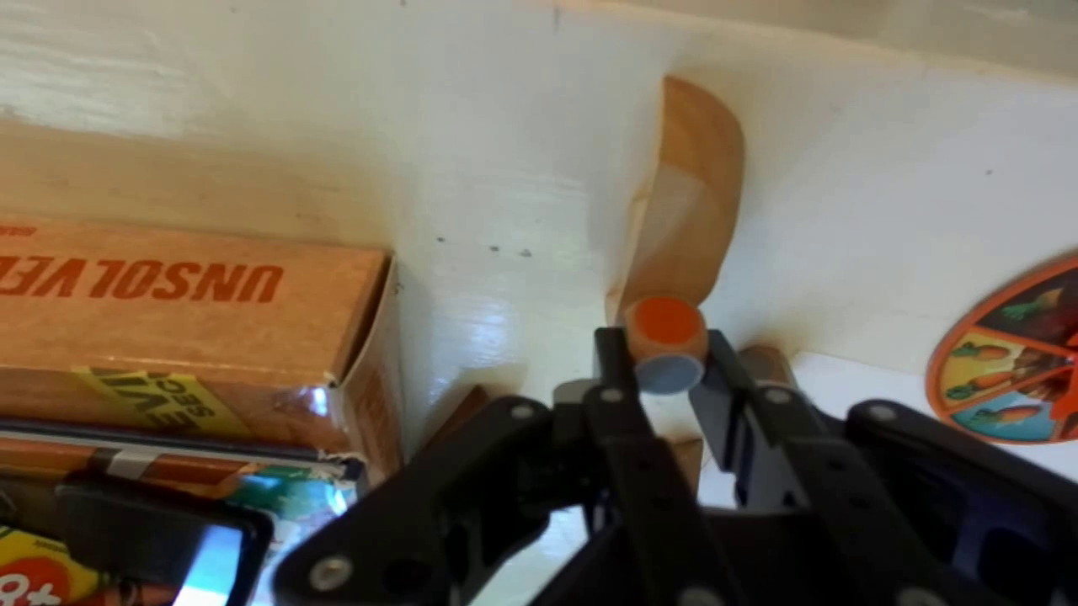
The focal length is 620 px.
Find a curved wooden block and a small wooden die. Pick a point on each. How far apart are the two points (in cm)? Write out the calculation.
Curved wooden block: at (696, 194), depth ≈ 13.9 cm
Small wooden die: at (668, 321), depth ≈ 15.1 cm
Gap across the image ≈ 2.9 cm
Depth gap = 15.1 - 13.9 = 1.2 cm
Distance = √(gap across the image² + depth gap²) = √(2.9² + 1.2²) = 3.1 cm
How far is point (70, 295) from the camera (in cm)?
15.3
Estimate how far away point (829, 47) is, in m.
0.140
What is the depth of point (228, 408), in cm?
15.2
